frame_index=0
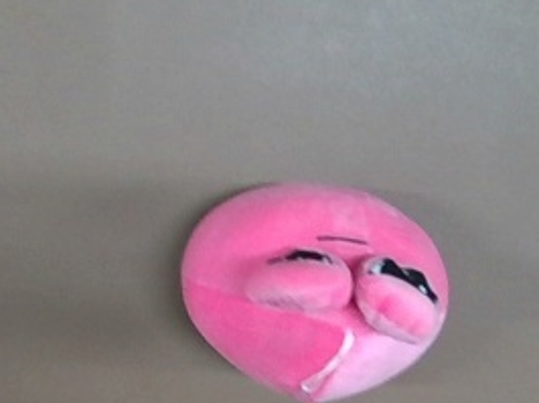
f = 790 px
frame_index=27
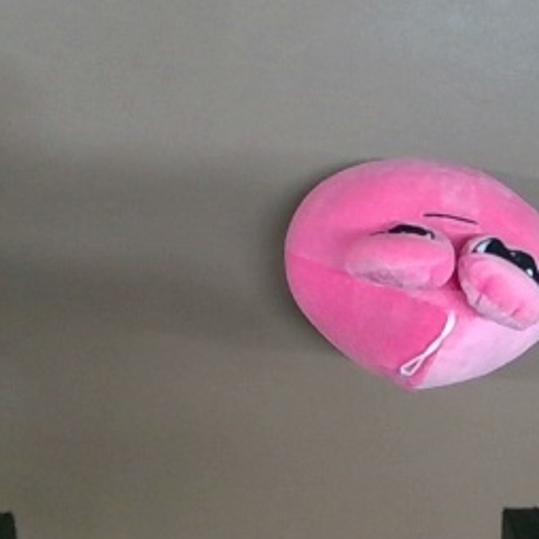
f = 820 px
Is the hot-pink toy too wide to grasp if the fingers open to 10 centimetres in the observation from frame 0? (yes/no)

yes

